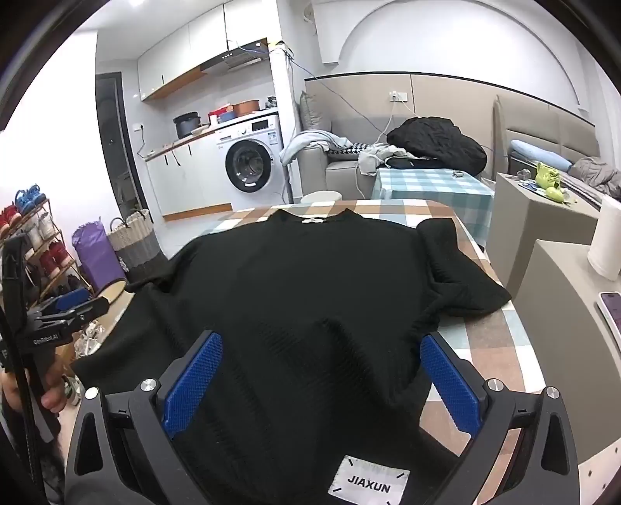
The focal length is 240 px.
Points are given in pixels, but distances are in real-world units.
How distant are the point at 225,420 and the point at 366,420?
124 millimetres

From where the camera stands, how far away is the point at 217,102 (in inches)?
82.12

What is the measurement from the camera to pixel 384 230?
438 millimetres

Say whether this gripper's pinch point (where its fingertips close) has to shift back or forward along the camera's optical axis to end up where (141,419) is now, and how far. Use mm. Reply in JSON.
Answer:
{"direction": "back", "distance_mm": 83}

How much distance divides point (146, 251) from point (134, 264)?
0.14 m

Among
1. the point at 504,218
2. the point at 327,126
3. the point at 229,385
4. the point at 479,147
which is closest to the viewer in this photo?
the point at 229,385

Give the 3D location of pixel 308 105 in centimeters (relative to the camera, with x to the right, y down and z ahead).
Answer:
(-10.3, -135.3, 165.0)

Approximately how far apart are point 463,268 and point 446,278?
4.0 cm

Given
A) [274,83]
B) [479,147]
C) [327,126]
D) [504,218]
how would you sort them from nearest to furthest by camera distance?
[504,218]
[479,147]
[274,83]
[327,126]

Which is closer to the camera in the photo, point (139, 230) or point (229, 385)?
point (229, 385)

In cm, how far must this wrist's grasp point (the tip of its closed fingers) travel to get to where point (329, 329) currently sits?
11.6

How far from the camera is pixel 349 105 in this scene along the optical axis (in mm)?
1918

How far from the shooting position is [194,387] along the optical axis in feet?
0.26

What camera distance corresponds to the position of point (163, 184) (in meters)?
2.28

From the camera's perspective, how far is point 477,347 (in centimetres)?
20.9

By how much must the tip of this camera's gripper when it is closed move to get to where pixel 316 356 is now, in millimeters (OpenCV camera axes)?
(-6, 47, 93)

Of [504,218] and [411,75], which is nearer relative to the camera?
[504,218]

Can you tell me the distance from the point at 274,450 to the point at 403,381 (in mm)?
126

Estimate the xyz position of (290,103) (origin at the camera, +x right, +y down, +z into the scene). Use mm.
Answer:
(-241, -1332, 1587)

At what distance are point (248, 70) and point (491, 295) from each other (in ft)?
9.43

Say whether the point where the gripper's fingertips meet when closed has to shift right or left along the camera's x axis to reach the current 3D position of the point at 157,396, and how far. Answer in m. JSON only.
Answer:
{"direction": "left", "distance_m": 0.056}

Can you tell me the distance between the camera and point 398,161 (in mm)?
1384

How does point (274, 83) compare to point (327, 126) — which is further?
point (327, 126)

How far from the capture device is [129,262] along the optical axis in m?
1.26

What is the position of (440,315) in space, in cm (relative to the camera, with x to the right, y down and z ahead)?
(14.2, 5.4, 25.8)

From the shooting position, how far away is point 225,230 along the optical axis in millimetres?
578

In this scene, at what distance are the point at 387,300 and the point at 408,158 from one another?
4.697 ft
